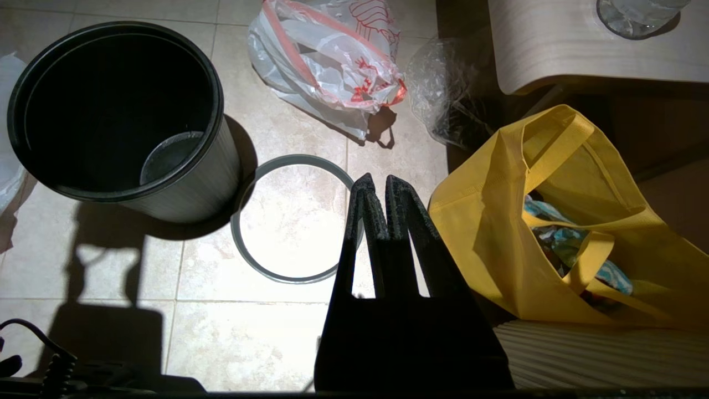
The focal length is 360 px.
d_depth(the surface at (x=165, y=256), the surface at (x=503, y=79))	24.4 cm.
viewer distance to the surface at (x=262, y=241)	67.9 cm.
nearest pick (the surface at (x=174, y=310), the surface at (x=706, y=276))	The surface at (x=706, y=276).
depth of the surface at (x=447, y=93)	76.8 cm.
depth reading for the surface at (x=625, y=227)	38.6 cm.
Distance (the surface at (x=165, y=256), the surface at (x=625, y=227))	70.1 cm.
